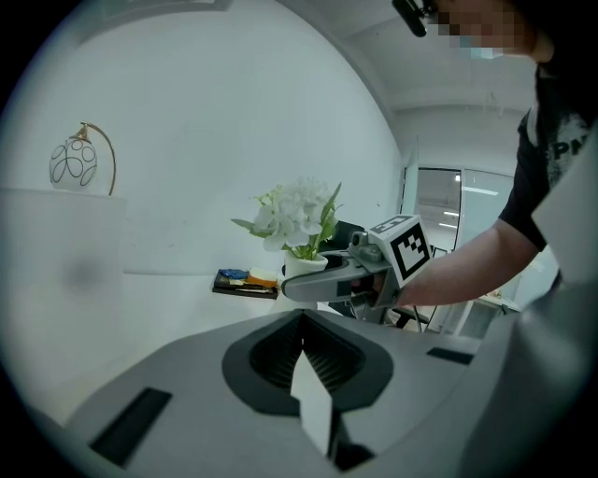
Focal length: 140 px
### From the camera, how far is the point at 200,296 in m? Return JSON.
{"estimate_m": 0.335}

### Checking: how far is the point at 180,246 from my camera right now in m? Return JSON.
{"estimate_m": 0.392}

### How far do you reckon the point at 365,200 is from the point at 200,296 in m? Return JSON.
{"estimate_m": 1.272}

